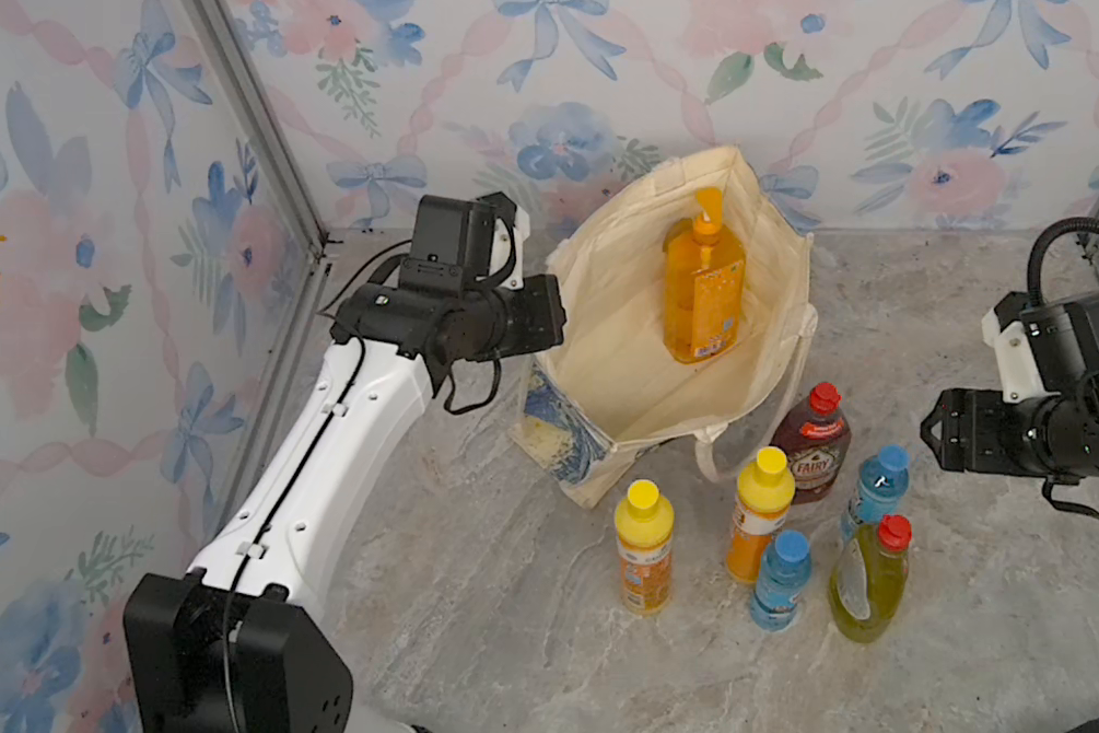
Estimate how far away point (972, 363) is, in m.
1.092
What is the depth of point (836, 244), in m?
1.236
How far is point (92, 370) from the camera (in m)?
0.775
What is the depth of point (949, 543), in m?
0.934
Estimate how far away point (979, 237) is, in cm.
124.4
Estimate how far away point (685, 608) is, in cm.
88.5
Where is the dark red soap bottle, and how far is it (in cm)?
(814, 438), 85.5 cm
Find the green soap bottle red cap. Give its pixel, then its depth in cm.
(866, 584), 78.4 cm
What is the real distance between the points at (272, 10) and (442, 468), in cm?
59.3
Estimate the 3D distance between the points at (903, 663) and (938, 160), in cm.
69.2
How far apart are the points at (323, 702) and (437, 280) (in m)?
0.292
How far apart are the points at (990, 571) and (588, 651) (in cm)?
45.2
